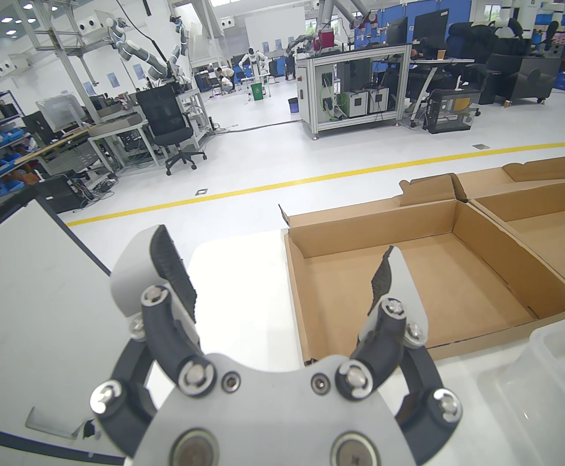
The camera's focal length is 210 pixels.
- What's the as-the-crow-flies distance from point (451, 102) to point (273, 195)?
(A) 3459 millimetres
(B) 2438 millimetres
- B
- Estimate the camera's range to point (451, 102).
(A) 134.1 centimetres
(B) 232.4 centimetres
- B
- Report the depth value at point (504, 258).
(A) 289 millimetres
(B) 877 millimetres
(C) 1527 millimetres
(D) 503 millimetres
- A
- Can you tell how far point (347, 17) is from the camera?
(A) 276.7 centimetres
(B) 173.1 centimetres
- A
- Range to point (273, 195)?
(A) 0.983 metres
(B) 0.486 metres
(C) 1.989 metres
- C
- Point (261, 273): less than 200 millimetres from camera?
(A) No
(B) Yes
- A
